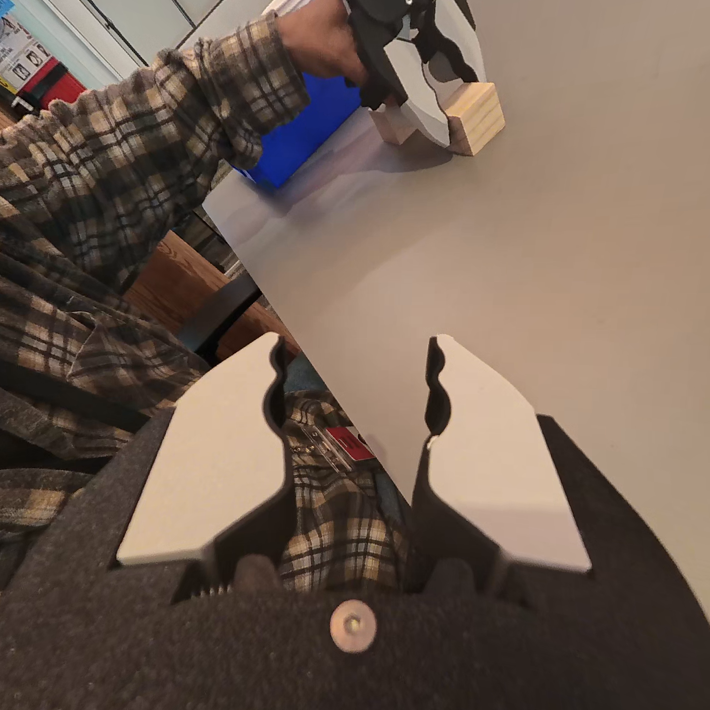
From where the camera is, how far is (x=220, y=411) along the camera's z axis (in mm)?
90

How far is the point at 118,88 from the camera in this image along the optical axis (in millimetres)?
360

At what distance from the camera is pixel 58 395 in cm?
25.0

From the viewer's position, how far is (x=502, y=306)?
0.248 m

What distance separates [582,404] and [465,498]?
0.154m

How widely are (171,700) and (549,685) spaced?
4.4cm

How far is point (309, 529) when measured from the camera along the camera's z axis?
288 mm

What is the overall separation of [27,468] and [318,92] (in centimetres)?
52.7

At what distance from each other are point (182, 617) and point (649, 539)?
0.074 meters

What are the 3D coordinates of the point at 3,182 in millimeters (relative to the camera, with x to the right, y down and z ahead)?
(-299, -147, 329)

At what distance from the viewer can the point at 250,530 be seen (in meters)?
0.065

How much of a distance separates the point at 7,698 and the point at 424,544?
0.064m

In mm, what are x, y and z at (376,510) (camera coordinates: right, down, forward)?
(21, 146, 346)

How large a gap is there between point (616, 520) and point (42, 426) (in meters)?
0.283

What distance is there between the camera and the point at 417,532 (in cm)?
7.9

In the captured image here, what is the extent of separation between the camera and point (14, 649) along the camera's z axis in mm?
49

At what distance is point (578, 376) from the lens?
7.85 inches

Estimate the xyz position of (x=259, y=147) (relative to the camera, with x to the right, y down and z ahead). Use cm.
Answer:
(-10.2, -22.3, 41.7)
